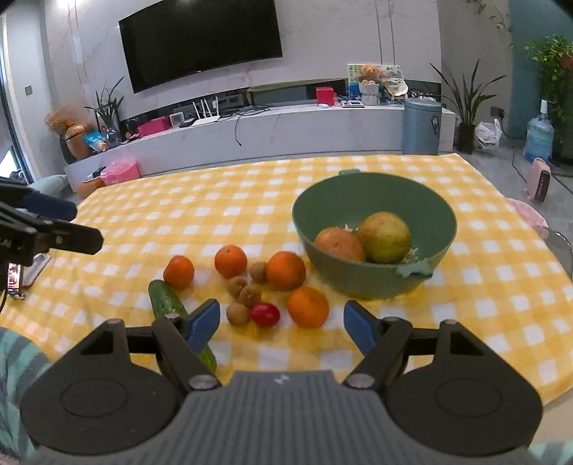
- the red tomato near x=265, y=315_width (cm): 2.9
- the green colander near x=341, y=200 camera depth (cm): 38.4
